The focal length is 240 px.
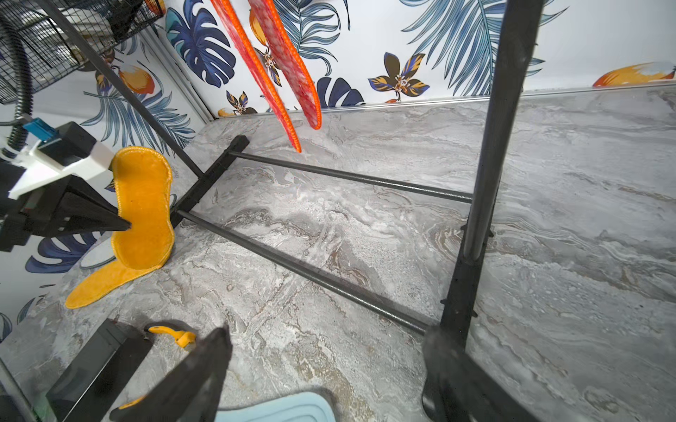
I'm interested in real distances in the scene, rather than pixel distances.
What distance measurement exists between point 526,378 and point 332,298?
21.4cm

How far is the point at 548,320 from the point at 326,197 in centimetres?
33.2

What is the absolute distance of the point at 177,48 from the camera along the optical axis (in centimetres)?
70.9

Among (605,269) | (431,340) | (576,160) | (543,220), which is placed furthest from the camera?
(576,160)

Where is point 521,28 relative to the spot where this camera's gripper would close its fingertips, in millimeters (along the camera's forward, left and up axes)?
(24, -98, 135)

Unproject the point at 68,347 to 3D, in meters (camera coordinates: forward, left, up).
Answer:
(0.415, 0.456, -0.232)

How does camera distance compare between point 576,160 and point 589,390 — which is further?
point 576,160

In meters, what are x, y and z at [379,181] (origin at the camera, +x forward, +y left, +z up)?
(0.410, -0.090, 0.041)

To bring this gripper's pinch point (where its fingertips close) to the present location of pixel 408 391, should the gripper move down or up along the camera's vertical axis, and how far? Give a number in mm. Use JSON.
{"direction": "down", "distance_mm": 129}

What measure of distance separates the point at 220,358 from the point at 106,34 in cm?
73.3

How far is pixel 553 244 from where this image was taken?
286 millimetres

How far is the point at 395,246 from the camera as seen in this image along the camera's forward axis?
0.347 m

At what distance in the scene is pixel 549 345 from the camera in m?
0.235

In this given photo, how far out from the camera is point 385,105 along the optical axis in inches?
23.23

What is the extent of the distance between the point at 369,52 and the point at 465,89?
22.5 centimetres

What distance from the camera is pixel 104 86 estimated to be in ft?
2.032

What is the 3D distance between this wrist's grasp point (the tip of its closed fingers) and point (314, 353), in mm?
232

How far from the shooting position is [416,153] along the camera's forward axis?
44.4 centimetres

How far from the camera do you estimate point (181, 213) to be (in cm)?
51.8

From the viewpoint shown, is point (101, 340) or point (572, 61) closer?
point (101, 340)

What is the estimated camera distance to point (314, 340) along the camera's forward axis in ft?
0.993

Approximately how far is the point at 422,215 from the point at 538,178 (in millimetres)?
170

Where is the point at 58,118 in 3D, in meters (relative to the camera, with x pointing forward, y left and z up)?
(0.553, 0.633, 0.193)

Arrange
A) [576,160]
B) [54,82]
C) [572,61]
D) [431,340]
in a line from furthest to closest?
[54,82]
[572,61]
[576,160]
[431,340]

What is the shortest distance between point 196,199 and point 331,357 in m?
0.455

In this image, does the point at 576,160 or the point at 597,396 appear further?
the point at 576,160

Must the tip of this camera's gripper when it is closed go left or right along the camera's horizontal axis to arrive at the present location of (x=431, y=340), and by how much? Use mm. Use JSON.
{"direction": "right", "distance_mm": 39}
